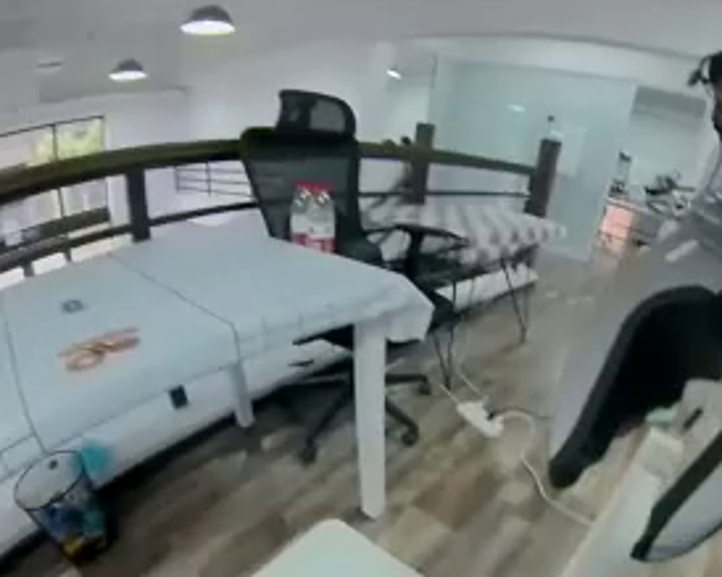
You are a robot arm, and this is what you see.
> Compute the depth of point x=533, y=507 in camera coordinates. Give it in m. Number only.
1.057
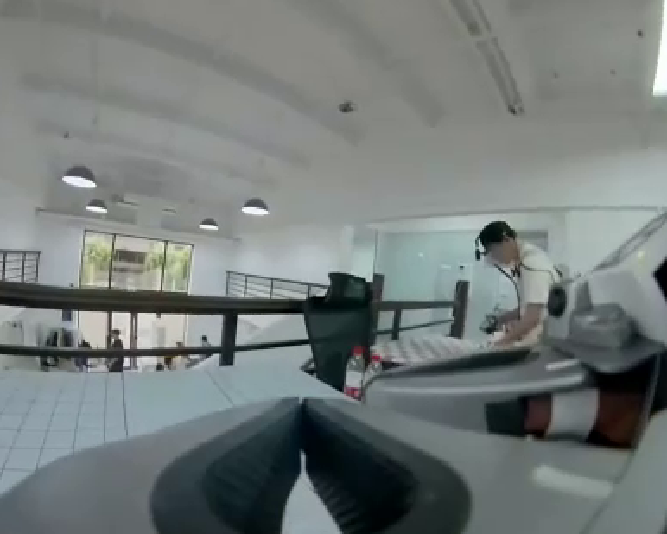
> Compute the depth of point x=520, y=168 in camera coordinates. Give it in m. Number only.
2.716
